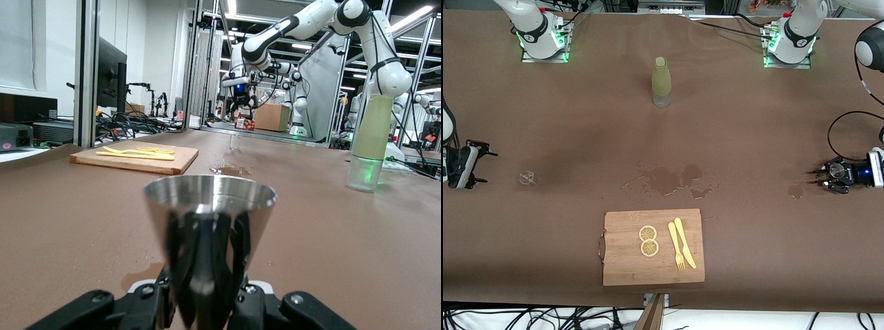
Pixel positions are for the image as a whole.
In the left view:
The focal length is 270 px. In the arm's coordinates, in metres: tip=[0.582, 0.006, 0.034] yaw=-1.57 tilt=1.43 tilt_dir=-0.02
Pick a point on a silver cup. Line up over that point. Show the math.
Silver cup: at (210, 213)
Going straight down, the gripper lands at: (206, 268)
Gap right in the picture ≈ -0.001 m
Gap up in the picture ≈ -0.064 m, ignoring height (the point only appears above the landing spot because of the viewpoint)
Picture right, in the arm's axes = (cos(yaw), sin(yaw)) = (cos(-1.57), sin(-1.57)) = (0.001, -1.000)
Picture up, in the arm's axes = (-sin(yaw), cos(yaw)) = (1.000, 0.001)
Move = gap right · picture right + gap up · picture up = -0.001 · (0.001, -1.000) + (-0.064) · (1.000, 0.001) = (-0.064, 0.001) m
Target = tip + move = (0.582, 0.006) + (-0.064, 0.001) = (0.518, 0.007) m
Length of the move = √((-0.064)² + 0.001²) = 0.064 m
Lined up before moving (within 0.02 m)? 0.064 ≥ 0.02, so no
